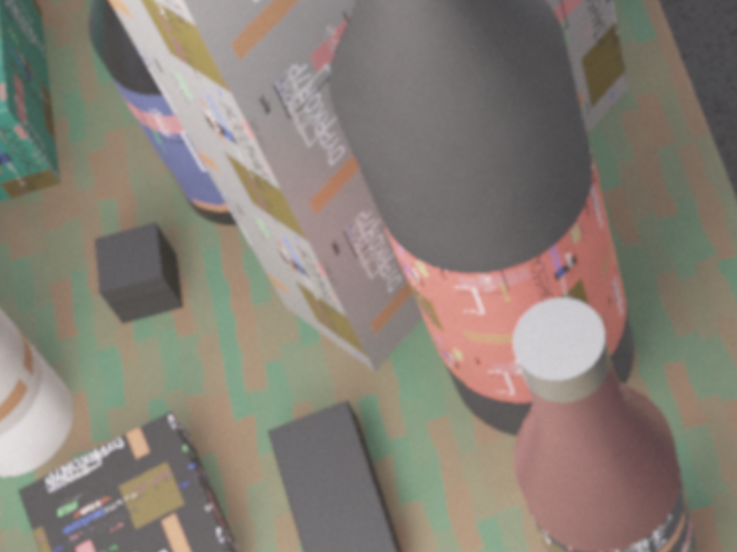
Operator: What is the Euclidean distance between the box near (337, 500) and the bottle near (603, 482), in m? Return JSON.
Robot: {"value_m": 0.202}
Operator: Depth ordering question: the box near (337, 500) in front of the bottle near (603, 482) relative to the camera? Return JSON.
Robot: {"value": false}
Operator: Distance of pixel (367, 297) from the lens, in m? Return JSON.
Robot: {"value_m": 0.801}
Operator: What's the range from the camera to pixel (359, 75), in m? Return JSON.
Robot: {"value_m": 0.610}
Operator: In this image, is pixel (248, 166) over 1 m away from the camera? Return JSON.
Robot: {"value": false}
